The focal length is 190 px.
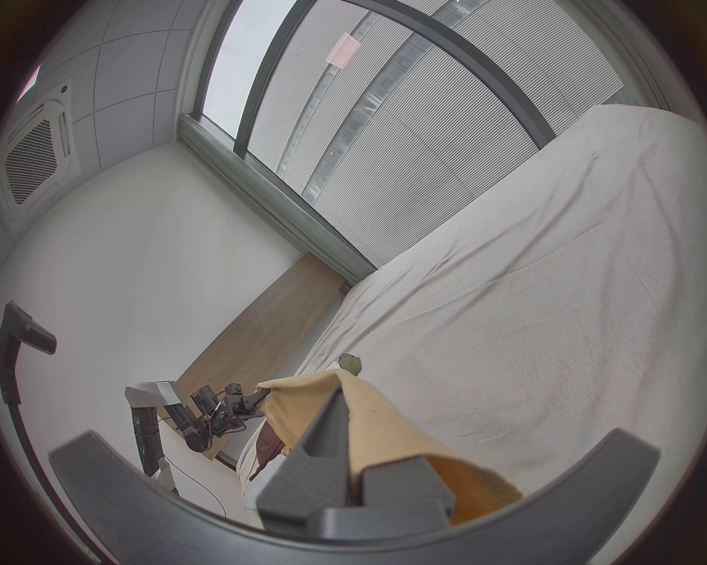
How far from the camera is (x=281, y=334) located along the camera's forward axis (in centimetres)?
112.2

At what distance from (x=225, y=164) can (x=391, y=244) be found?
4.865 feet

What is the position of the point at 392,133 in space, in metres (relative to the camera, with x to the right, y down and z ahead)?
(0.221, -0.841, 0.893)

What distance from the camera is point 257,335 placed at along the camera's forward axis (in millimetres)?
1044

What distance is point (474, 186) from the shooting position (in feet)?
2.844

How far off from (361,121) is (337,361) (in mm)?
1272

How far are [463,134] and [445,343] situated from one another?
1.042 meters

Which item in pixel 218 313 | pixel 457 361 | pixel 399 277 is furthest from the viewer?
pixel 218 313

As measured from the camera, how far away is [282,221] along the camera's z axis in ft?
4.612

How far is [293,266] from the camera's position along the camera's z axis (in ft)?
4.610

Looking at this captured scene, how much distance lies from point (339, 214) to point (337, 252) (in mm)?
288

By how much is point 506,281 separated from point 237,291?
135.2cm

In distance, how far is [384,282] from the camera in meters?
1.017

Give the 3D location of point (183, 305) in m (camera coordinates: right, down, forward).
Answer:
(-1.015, 0.132, 0.911)

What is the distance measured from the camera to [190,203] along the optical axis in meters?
1.178

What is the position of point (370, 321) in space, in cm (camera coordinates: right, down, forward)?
(7.1, 15.3, 76.8)

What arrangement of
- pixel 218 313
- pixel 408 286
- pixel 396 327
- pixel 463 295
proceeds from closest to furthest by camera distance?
pixel 463 295, pixel 396 327, pixel 408 286, pixel 218 313

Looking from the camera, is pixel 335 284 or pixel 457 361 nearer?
pixel 457 361

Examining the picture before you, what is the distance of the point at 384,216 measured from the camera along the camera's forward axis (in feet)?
4.039

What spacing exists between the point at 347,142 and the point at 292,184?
0.580 meters

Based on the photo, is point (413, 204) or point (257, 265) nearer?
point (413, 204)

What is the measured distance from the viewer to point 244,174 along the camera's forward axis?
1.242 m

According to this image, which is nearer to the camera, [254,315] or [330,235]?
[254,315]
